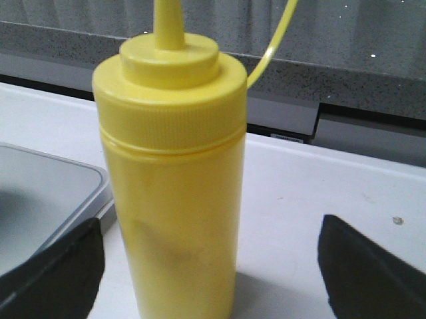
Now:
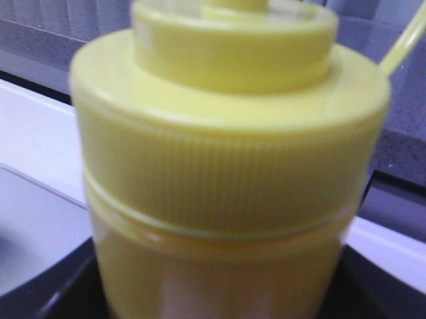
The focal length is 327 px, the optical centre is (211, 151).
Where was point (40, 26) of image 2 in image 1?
[7, 24]
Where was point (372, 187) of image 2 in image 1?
[320, 118]
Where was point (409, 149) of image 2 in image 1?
[340, 80]
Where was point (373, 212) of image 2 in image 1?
[324, 141]
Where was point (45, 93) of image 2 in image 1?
[22, 87]
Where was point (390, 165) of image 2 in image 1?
[329, 96]
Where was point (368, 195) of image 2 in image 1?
[318, 127]
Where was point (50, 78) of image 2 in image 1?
[24, 71]
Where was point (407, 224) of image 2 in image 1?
[352, 145]
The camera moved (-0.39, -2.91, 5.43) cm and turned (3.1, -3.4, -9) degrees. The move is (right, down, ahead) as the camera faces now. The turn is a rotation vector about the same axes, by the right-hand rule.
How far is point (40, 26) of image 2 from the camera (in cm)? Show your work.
Match in image 1: (7, 24)
Lens distortion: small
Without the rotation = (7, 24) rotated by (-3.1, 3.4, 9) degrees = (56, 21)
Shift in x = 56 - 40 = 16 px
Pixels from centre = 56 - 211 = -155 px
Depth = (focal length * move right - pixels from centre * move ahead) / shift = (327 * (-0.39) - (-155) * 5.43) / 16 = (-127.53 - (-841.65)) / 16 = 714.12 / 16 = 44.6 cm
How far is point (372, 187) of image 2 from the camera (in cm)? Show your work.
Match in image 1: (320, 118)
Lens distortion: small
Without the rotation = (320, 118) rotated by (-3.1, 3.4, 9) degrees = (344, 155)
Shift in y = 155 - 187 = -32 px
Pixels from centre = 155 - 151 = 4 px
Depth = (focal length * move down - pixels from centre * move ahead) / shift = (327 * (-2.91) - 4 * 5.43) / (-32) = (-951.57 - 21.72) / (-32) = -973.29 / (-32) = 30.4 cm
